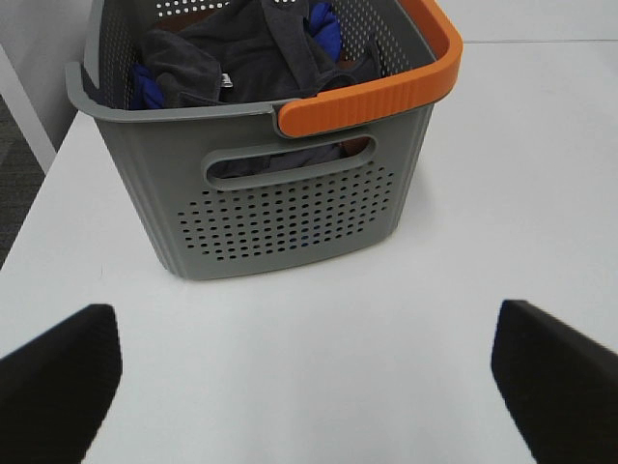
Prompt: What's the z-distance of the bright blue cloth at pixel [325, 27] from the camera, in cm? Answer in a sentence.
Response: I'd estimate 56.1 centimetres.

Prompt: how far away is the grey perforated basket at pixel [290, 217] from the camera in this shot
I need it in cm. Tell me briefly.
Response: Around 37.1 centimetres.

Prompt: Can you tell how far the towel at pixel [240, 53] is from the camera, in cm? Answer in a sentence.
Response: It's about 55.6 centimetres away.

Prompt: As seen in the photo, which lies farther from the camera: point [179, 132] or point [222, 86]? Answer in a sentence.
Response: That's point [222, 86].

Prompt: In the actual world, the towel at pixel [240, 53] is how far from the grey perforated basket at pixel [290, 217], in cm? Answer in a sentence.
Response: It's about 27.1 centimetres.

Prompt: Point [98, 420] vs point [473, 58], which is nearer the lens? Tell me briefly.
Response: Point [98, 420].

Prompt: From the camera's point of view, is point [245, 242] or point [89, 192] farther away? Answer in a sentence.
Response: Point [89, 192] is the farther one.

